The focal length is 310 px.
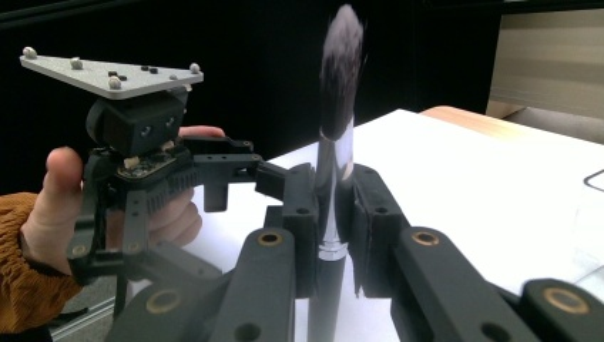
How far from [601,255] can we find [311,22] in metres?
0.852

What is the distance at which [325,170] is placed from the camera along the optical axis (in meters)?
0.082

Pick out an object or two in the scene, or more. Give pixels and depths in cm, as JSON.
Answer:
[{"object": "makeup brush", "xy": [335, 150], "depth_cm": 8.0}]

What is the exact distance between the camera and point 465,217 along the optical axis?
31.5 cm

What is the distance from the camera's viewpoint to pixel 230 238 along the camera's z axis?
14.32 inches

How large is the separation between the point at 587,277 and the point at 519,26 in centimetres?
150.9

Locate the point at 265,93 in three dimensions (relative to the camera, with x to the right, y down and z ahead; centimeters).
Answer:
(-10.4, -22.4, 90.1)

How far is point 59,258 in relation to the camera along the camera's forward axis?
0.223 m

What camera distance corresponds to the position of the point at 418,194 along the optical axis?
0.362 meters

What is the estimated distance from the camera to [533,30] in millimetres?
1277

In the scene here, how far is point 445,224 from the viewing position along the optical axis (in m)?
0.311

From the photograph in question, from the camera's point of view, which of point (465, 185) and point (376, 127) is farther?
point (376, 127)

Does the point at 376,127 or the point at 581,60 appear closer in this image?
the point at 376,127

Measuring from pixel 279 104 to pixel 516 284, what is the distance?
77.5 centimetres

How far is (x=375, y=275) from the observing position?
7.8cm

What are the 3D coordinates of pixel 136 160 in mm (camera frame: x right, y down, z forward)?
(-102, -6, 190)

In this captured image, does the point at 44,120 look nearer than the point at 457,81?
Yes

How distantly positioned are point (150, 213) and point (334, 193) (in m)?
0.132
